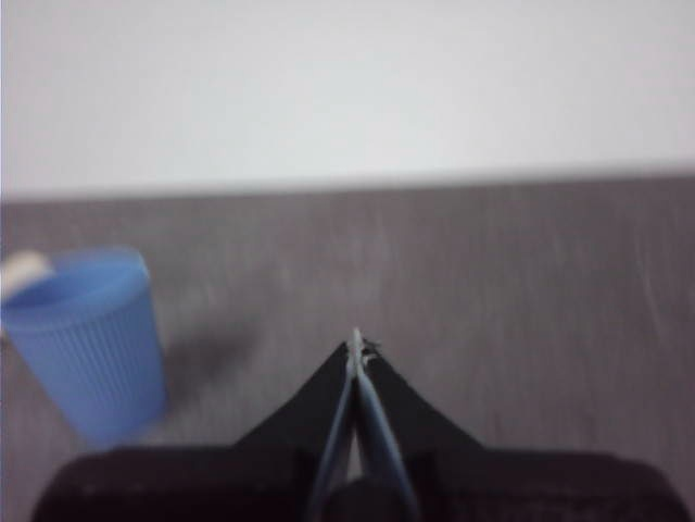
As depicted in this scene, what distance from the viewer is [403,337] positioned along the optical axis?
39.1 cm

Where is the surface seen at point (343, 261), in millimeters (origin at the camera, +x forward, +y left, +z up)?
(526, 13, -2)

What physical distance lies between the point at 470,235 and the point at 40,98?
0.702 m

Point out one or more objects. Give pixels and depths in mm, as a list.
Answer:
- cup (89, 343): 258 mm

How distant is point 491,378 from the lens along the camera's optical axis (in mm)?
337

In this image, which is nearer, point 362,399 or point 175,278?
point 362,399

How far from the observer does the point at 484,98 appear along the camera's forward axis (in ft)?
2.255

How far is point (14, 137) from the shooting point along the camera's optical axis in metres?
0.811

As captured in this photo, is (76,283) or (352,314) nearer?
(76,283)

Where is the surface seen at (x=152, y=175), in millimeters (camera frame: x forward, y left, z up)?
(814, 337, 139)

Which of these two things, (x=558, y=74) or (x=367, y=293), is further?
(x=558, y=74)

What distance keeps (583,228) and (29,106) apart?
835 millimetres

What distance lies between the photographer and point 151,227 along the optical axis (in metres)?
0.680

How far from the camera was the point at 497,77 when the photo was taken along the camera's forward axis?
67.1 centimetres

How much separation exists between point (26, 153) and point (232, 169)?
1.168 feet

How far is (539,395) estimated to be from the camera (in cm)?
32.0

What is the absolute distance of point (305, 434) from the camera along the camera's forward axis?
83 millimetres

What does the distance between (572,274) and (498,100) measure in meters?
0.332
